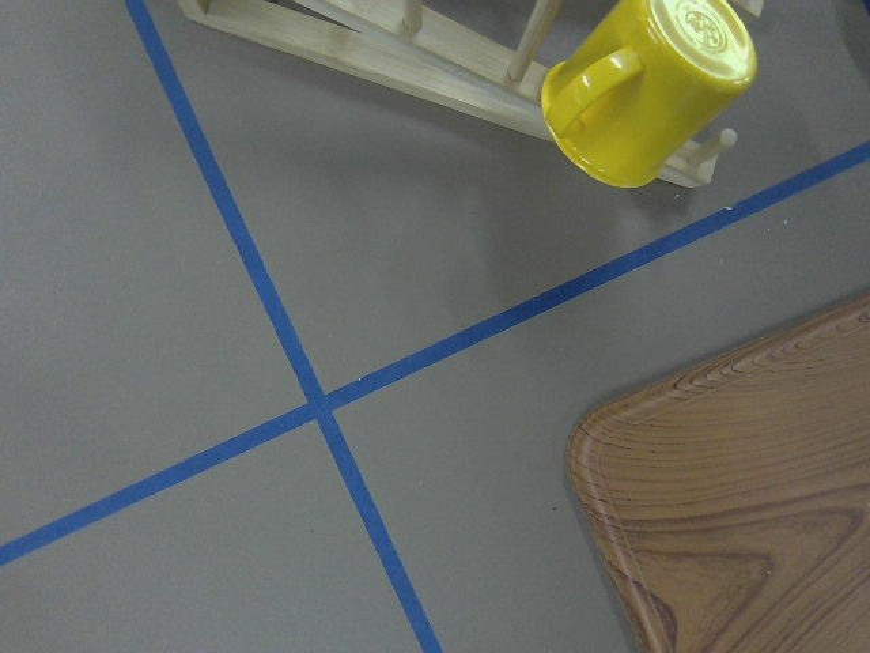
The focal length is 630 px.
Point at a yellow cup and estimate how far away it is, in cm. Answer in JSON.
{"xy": [662, 64], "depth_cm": 25.5}
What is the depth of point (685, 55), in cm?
25.3
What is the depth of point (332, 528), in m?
0.36
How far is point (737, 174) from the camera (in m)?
0.37
